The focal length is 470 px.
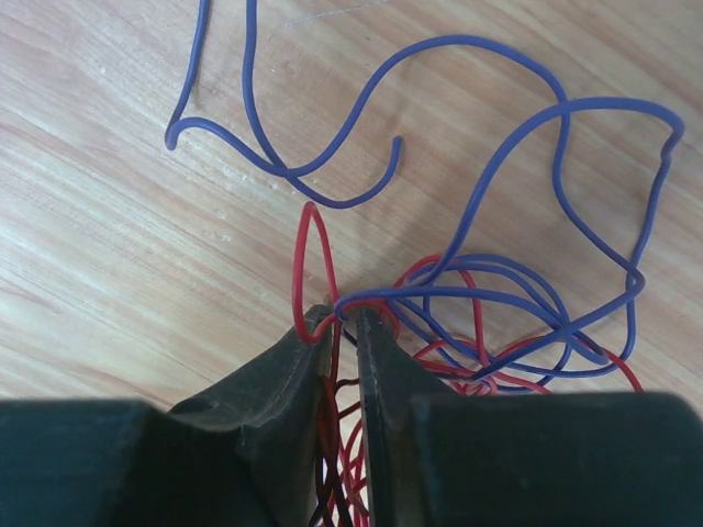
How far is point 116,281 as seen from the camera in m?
0.161

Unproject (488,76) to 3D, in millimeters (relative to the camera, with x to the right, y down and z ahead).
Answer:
(31, -43, 106)

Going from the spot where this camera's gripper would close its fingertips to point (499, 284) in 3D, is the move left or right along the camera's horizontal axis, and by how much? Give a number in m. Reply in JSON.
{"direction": "right", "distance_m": 0.045}

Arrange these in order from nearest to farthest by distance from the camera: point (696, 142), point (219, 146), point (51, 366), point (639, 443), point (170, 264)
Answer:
1. point (639, 443)
2. point (696, 142)
3. point (219, 146)
4. point (170, 264)
5. point (51, 366)

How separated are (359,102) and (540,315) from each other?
7.8cm

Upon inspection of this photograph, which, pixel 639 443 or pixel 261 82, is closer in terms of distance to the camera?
pixel 639 443

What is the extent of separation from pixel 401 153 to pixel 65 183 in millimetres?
101

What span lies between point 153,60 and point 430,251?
8.7 centimetres

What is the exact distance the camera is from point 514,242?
0.417 ft

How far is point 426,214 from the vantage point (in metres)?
0.127

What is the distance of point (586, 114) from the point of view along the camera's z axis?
0.107 meters

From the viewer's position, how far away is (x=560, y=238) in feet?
0.407

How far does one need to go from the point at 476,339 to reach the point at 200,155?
97mm

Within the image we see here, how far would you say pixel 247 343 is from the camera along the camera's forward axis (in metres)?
0.166

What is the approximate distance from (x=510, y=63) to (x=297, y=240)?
71 mm

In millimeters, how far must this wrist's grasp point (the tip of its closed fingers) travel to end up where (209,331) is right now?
51

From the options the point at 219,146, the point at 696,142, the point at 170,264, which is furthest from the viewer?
the point at 170,264

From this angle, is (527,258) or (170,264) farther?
(170,264)

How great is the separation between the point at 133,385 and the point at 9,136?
0.102 meters

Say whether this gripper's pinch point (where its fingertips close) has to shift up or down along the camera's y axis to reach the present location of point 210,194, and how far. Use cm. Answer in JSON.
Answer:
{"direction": "up", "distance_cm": 3.7}

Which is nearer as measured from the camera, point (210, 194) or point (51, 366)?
point (210, 194)

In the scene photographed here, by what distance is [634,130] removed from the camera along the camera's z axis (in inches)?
4.19

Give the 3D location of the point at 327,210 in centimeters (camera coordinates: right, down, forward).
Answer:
(-0.6, -1.5, 13.2)

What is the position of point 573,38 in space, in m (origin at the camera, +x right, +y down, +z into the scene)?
(0.048, -0.048, 0.099)

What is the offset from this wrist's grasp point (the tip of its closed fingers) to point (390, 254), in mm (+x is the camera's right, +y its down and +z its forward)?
(13, -20, -13)

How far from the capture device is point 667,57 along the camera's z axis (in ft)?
0.320

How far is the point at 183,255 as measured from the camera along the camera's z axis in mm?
150
